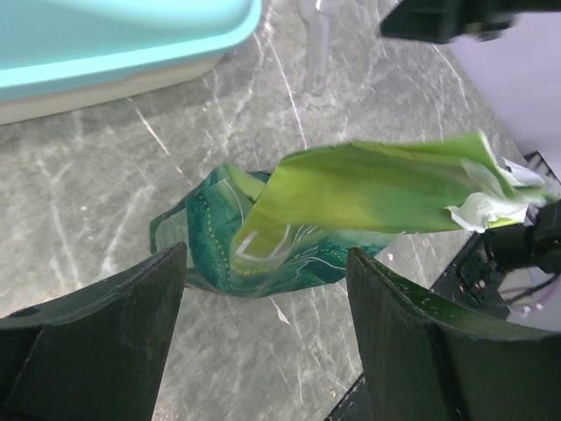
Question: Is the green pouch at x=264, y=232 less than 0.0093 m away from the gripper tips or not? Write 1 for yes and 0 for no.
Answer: 0

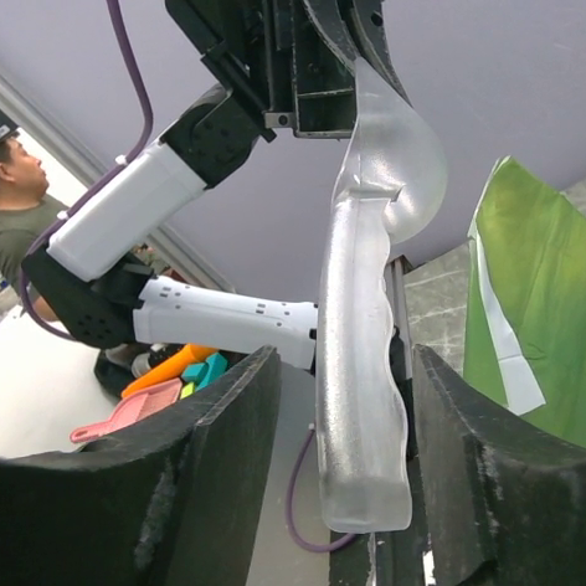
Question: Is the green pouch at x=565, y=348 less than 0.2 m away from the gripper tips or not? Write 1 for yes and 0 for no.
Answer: 1

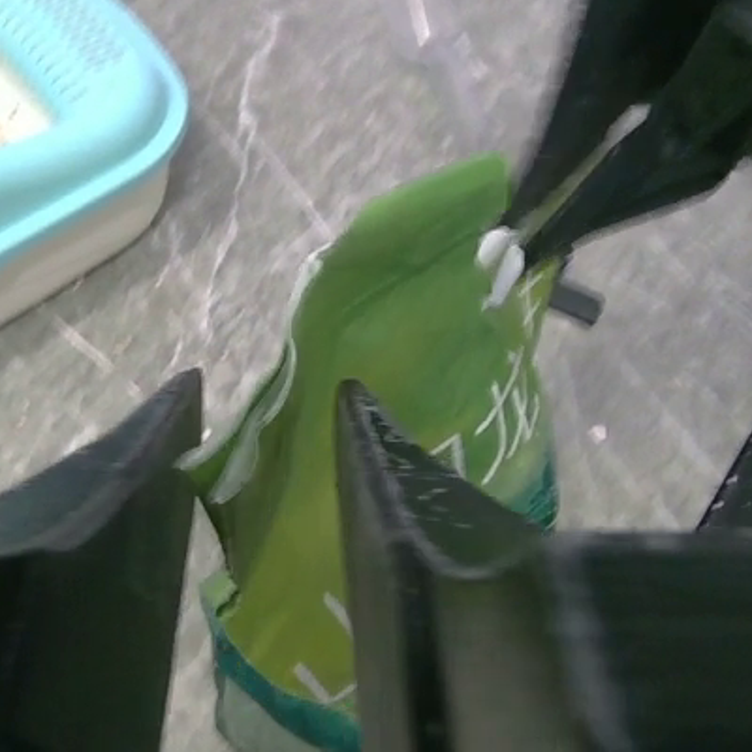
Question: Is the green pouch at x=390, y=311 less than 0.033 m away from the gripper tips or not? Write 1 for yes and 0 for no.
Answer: 0

